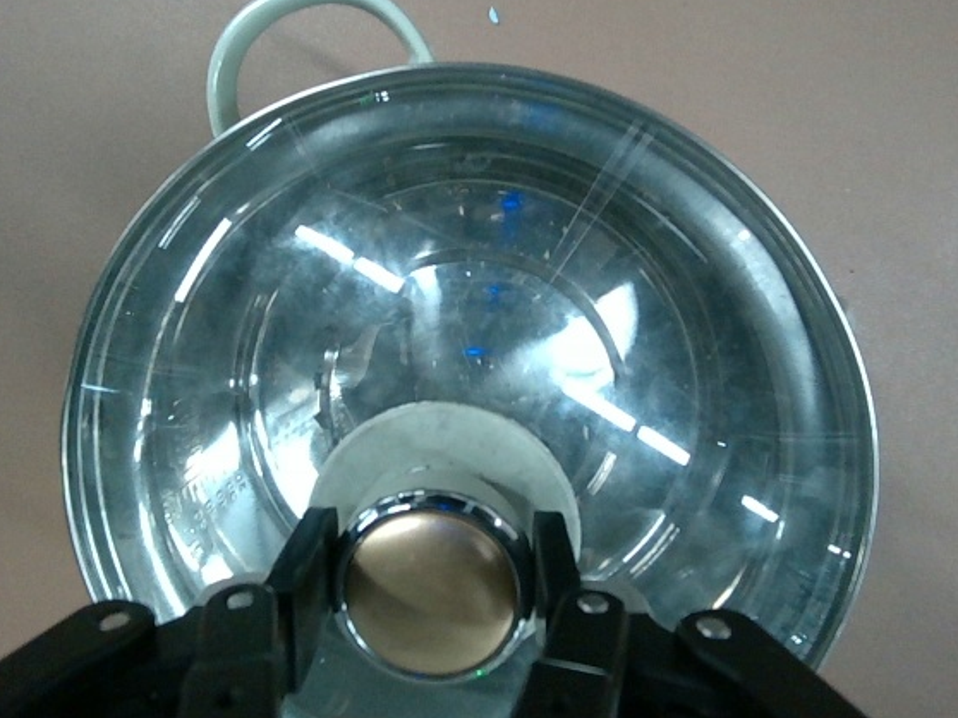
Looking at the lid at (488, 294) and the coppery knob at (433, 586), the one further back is the lid.
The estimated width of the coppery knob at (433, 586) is 1.5 inches.
